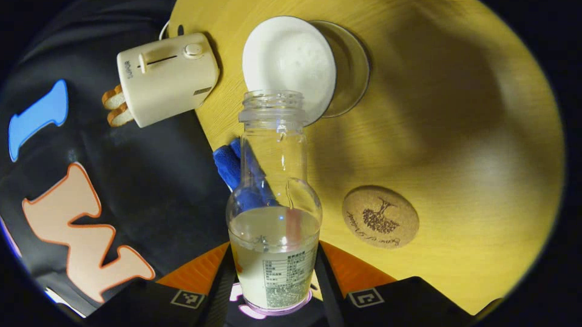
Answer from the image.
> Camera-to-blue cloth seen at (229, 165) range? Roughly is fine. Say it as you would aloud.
two hundred eighty-five millimetres
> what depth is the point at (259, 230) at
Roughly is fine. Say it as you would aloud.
ninety-six millimetres
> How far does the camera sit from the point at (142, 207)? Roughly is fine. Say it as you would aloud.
three hundred fifty-two millimetres
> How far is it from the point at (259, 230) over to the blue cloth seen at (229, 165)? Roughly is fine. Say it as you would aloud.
two hundred eight millimetres
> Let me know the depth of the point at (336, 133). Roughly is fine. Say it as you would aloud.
one hundred seventy-six millimetres
